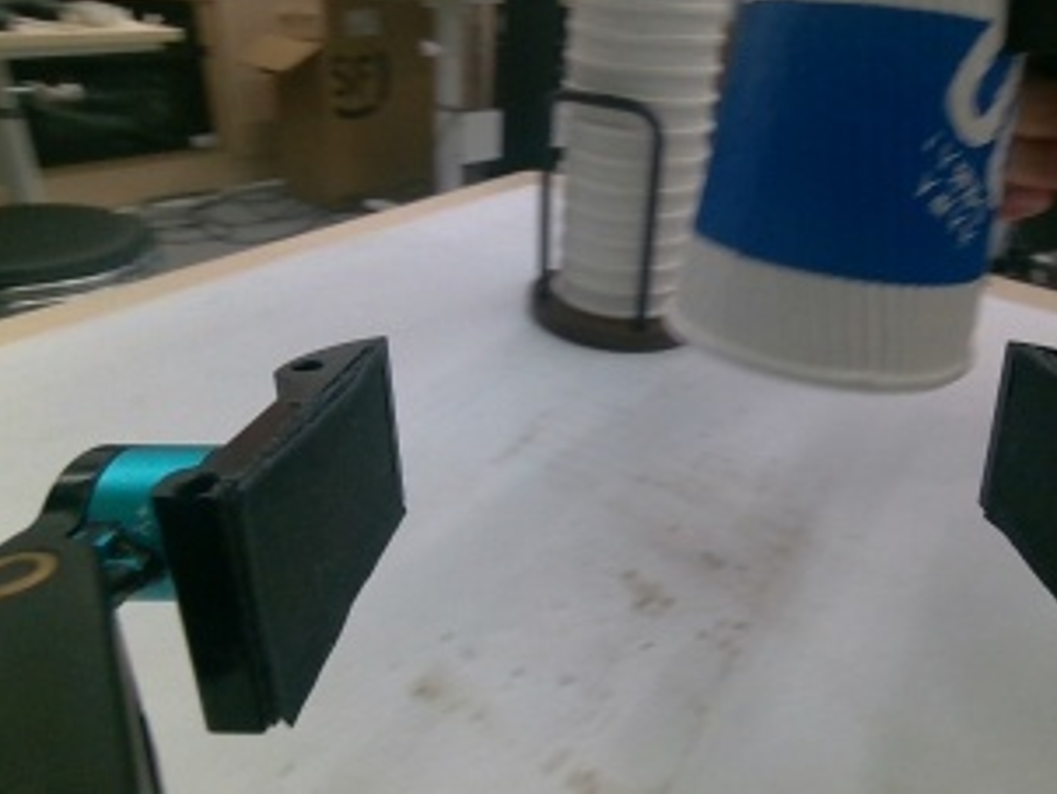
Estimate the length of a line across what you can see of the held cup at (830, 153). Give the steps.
Actual size ≈ 6.1 cm
Edges: (716, 131), (998, 186)
Size in the image = √((998 − 716)² + (186 − 131)²) = 287 px
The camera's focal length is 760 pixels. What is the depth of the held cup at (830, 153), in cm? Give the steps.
Distance from the camera = focal length × actual size ÷ size in the image = 760 × 6.1 ÷ 287 = 16.2 cm
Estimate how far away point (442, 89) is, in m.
2.350
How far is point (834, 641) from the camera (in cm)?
24.2
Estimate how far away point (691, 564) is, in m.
0.269
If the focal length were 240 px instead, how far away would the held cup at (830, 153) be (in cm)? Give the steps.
Distance from the camera = focal length × actual size ÷ size in the image = 240 × 6.1 ÷ 287 = 5.1 cm
